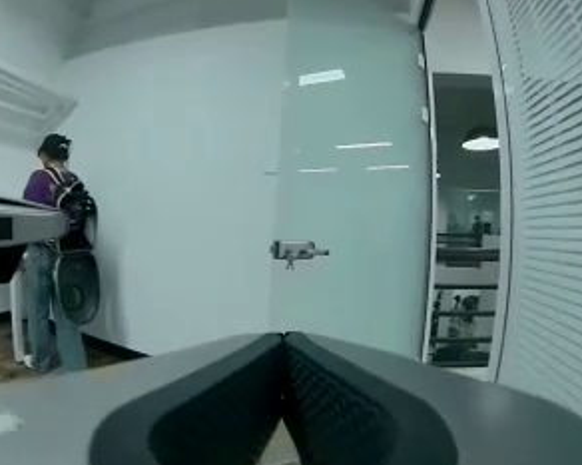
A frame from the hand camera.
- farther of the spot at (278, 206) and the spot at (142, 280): The spot at (142, 280).
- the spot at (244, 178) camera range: 1.8 m.
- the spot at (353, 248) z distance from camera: 1.3 m.
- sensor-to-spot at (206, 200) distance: 1.9 m.
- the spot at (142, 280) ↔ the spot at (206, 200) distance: 0.7 m.
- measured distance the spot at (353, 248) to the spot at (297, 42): 1.0 m.
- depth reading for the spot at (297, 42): 1.2 m.
